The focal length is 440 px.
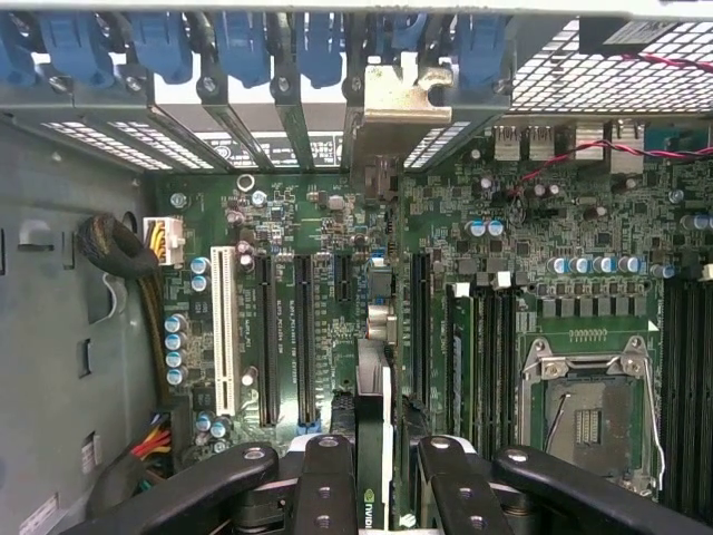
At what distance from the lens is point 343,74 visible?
121 millimetres

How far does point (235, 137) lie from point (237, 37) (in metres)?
0.06

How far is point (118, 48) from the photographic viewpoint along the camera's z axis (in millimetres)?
115

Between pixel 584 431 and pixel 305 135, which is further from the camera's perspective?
pixel 584 431

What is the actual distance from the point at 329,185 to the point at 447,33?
122 millimetres

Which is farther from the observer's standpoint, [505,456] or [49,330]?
[49,330]

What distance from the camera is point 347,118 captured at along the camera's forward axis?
0.464ft

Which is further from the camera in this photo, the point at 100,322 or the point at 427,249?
the point at 427,249

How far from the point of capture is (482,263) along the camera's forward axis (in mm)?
237

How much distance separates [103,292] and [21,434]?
64mm

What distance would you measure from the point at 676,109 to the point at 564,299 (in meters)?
0.10

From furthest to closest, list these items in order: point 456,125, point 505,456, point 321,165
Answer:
point 321,165
point 456,125
point 505,456

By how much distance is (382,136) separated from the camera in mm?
140

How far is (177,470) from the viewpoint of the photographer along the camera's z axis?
0.703 feet

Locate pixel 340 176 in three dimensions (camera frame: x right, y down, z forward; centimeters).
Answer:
(-0.8, -5.1, 23.2)

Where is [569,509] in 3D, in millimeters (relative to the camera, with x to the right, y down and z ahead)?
(42, 47, 85)

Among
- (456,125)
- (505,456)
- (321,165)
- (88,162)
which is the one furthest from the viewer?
(321,165)

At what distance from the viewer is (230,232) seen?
0.754 ft

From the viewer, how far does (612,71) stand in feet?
0.50

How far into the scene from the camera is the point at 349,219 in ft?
0.76

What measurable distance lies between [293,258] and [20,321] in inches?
4.74

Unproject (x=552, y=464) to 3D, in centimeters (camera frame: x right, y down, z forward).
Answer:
(4.3, 4.2, 9.5)
